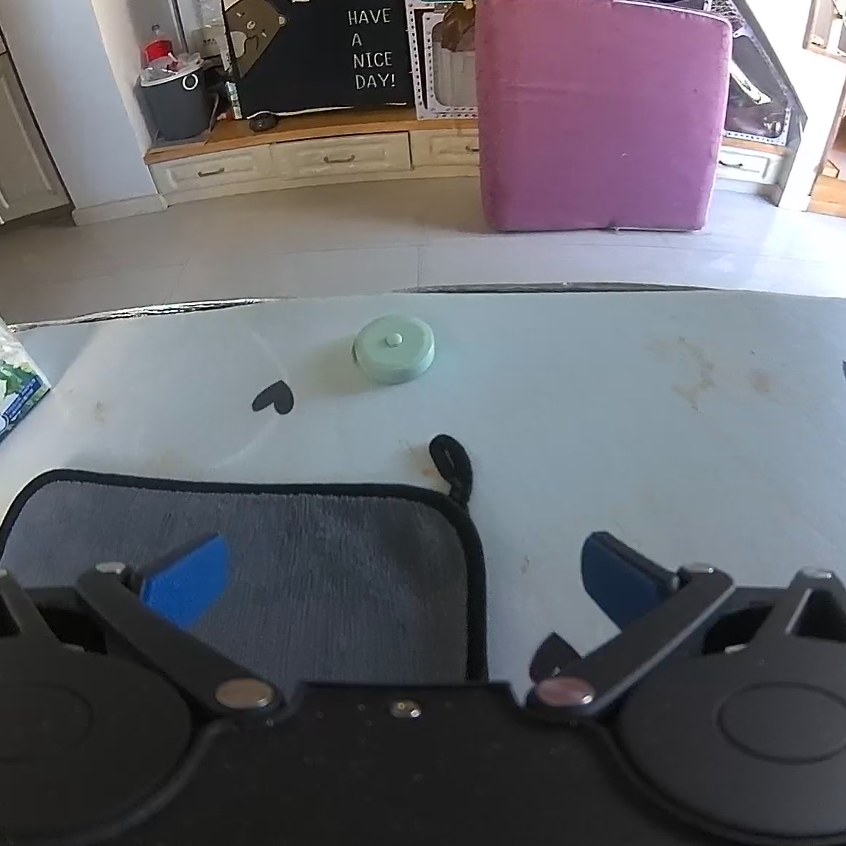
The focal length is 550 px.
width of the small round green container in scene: 5.3cm
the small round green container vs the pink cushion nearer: The small round green container
